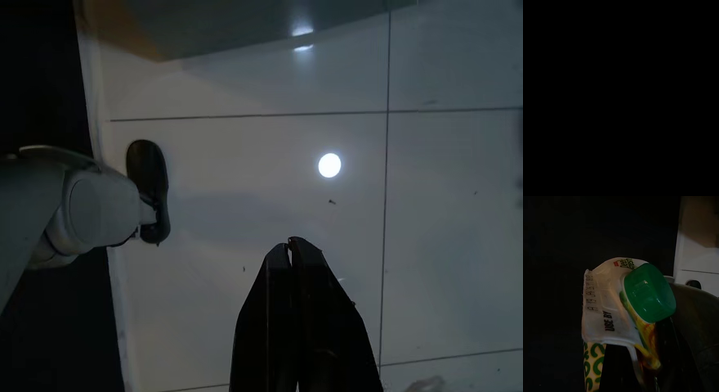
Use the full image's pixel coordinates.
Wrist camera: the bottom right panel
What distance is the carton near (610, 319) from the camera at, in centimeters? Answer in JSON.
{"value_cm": 6.6}
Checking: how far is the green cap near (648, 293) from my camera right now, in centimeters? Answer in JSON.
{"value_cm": 6.7}
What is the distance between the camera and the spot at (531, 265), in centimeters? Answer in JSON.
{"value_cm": 45.4}
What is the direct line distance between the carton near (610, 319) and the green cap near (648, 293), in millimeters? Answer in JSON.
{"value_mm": 18}
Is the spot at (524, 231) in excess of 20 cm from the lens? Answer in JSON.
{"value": true}
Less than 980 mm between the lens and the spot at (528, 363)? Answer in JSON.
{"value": true}
